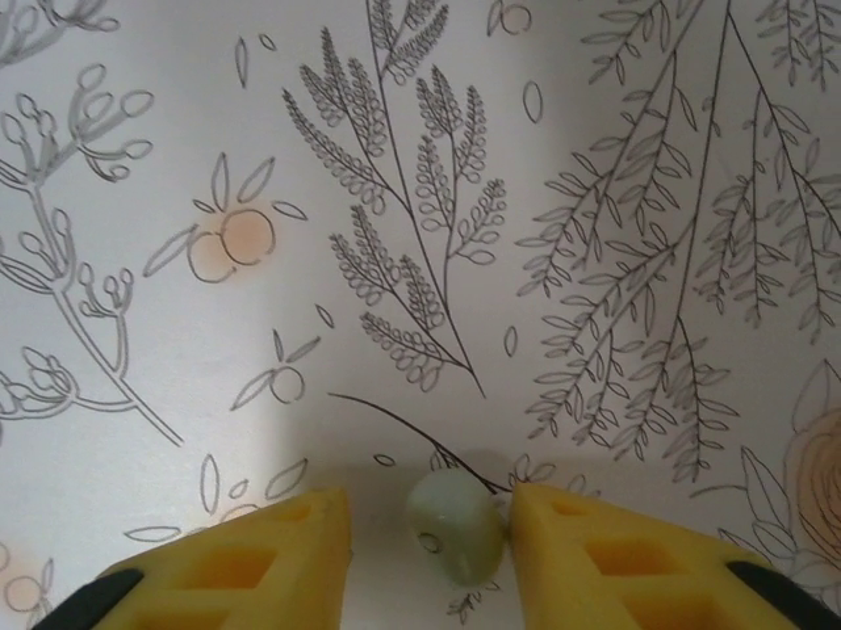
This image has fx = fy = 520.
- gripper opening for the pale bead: 1.6cm.
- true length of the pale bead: 2.2cm.
